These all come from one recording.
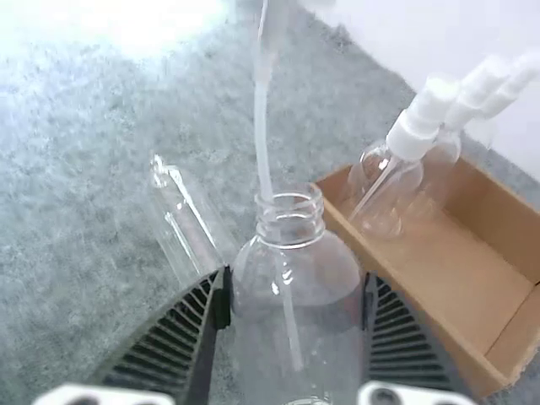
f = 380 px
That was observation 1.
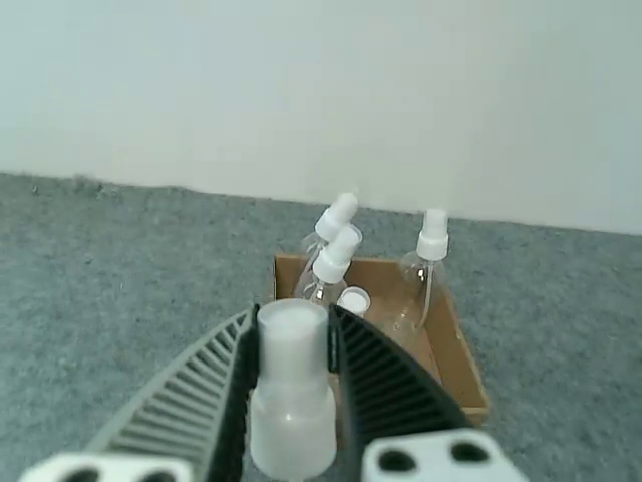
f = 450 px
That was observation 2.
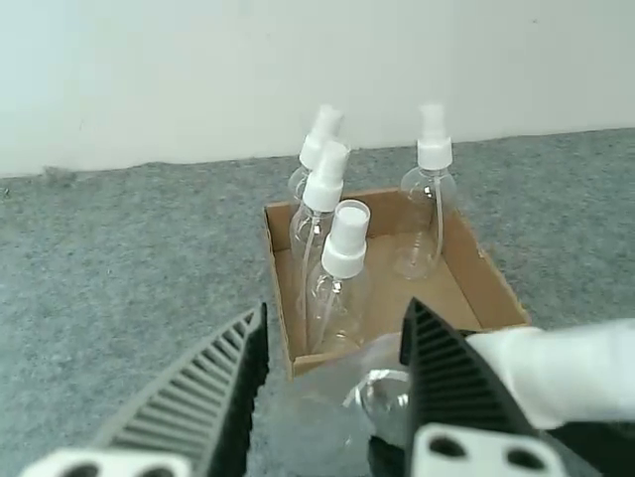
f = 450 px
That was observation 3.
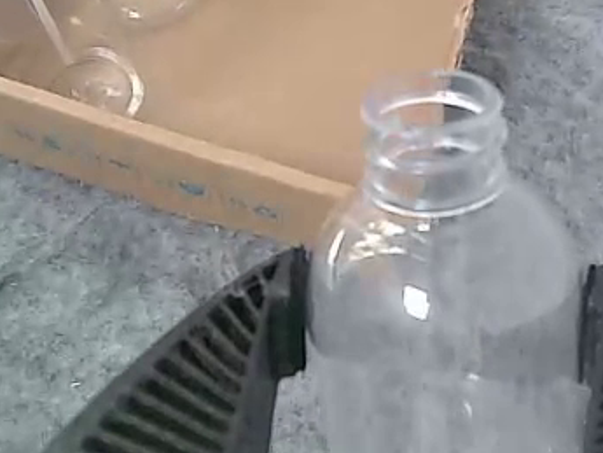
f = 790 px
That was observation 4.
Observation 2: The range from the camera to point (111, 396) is 33.0 cm.
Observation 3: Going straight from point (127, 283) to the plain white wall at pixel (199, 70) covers 24.7 cm.
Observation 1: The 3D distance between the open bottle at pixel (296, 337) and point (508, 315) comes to 25.6 cm.
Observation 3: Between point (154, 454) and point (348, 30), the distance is 49.8 cm.
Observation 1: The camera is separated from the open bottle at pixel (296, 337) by 12.5 cm.
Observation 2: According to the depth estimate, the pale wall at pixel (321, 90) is 51.0 cm from the camera.
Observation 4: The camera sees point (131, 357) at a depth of 26.9 cm.
